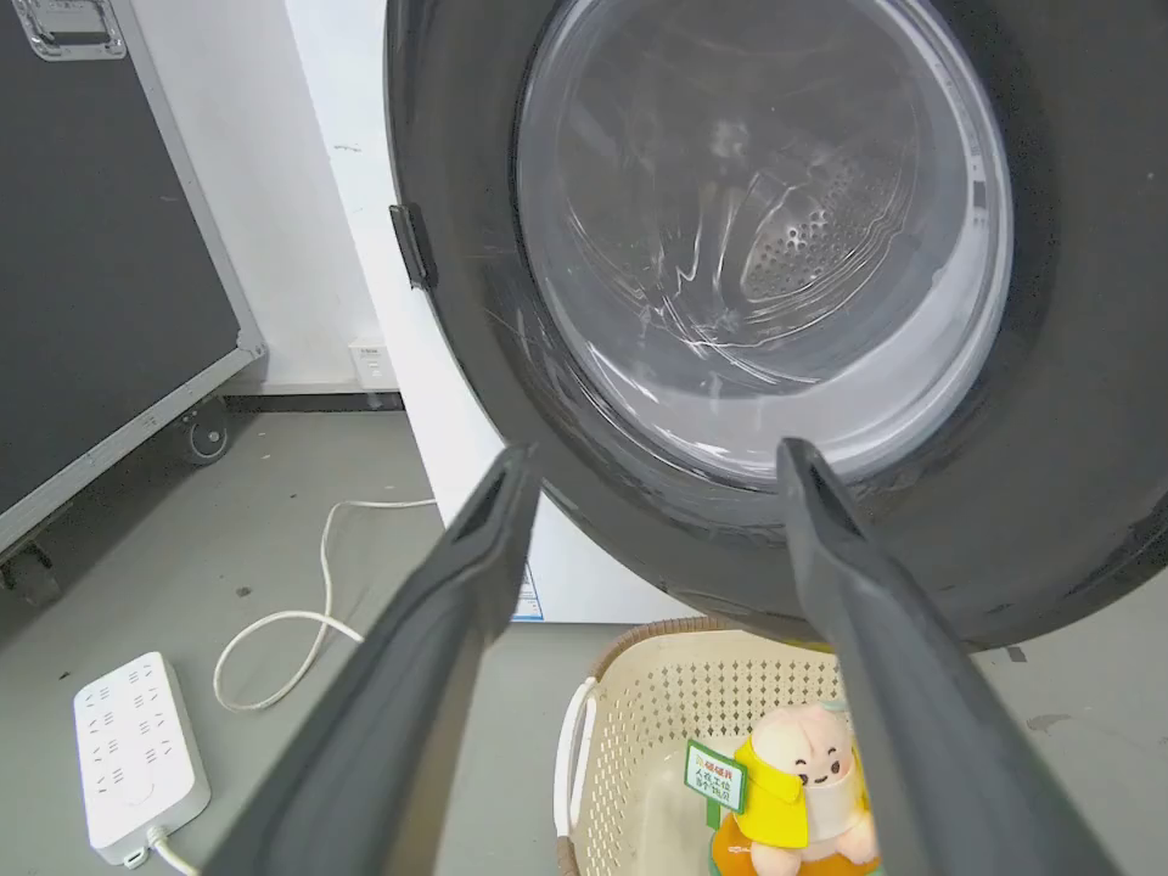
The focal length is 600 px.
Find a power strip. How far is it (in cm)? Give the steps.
Position in the image: (140, 764)
Opposite edges: (82, 778), (194, 743)
Size in the image = √((194 − 82)² + (778 − 743)²) = 117 px
Real size ≈ 11.1 cm
Depth = focal length × real size ÷ size in the image = 600 × 11.1 ÷ 117 = 56.9 cm
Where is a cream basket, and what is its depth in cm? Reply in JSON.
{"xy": [692, 677], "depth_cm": 53.4}
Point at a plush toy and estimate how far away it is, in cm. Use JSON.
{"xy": [806, 823], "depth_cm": 39.6}
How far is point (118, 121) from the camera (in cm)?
86.3
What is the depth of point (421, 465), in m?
1.031
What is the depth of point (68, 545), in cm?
91.9
